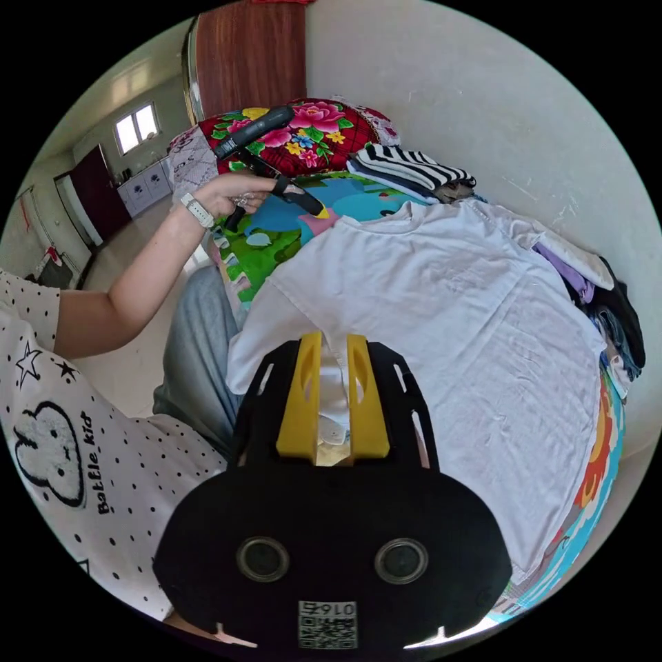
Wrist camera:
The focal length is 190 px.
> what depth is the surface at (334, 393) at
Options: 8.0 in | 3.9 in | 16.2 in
8.0 in
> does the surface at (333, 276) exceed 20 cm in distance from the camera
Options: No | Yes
Yes
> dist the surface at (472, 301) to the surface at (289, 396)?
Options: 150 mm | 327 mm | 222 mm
327 mm
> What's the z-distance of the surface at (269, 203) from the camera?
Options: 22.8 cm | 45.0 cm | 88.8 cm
45.0 cm
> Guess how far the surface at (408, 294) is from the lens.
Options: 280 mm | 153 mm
280 mm
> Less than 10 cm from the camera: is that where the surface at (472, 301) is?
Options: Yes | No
No
